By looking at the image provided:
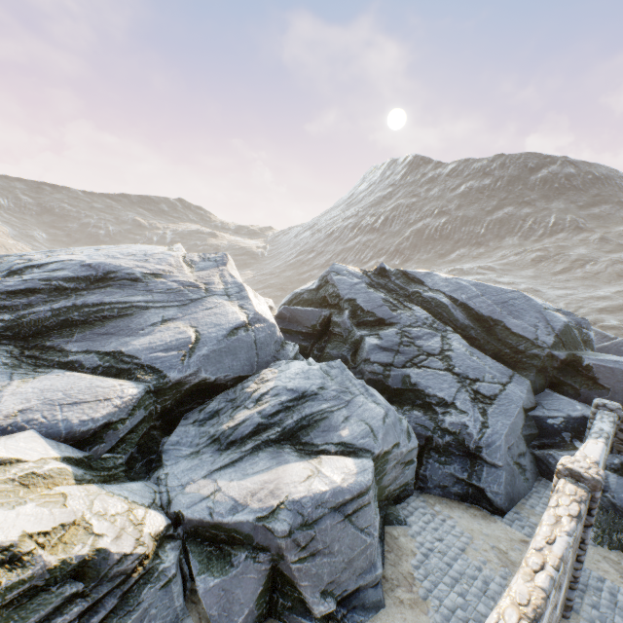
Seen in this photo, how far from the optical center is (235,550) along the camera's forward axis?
6102 mm

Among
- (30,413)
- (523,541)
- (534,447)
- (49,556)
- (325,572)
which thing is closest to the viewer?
(49,556)

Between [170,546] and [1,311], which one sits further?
[1,311]

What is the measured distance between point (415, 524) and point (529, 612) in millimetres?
5550

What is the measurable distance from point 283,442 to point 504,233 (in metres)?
79.8

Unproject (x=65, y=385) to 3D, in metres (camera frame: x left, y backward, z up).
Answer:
(6.30, -7.98, -1.91)

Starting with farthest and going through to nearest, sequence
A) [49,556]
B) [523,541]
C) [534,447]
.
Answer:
[534,447]
[523,541]
[49,556]

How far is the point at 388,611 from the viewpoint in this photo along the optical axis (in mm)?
6441

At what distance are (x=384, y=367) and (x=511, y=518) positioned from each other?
5825 mm

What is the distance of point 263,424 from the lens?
8.68m

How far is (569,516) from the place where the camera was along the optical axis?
5473mm

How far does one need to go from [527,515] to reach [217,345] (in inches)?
434

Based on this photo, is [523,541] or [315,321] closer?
[523,541]

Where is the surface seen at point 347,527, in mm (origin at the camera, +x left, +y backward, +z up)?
(-745, -6527, -4518)

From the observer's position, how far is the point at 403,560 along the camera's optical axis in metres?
7.64

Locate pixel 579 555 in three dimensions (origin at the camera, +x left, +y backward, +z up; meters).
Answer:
(-5.52, -6.41, -5.02)

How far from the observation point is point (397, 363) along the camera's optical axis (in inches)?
484

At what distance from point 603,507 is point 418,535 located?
21.5 feet

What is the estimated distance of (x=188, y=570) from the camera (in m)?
6.66

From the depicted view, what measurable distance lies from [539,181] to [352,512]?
318ft

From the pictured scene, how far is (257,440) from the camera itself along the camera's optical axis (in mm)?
8328

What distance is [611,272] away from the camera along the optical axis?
4634cm
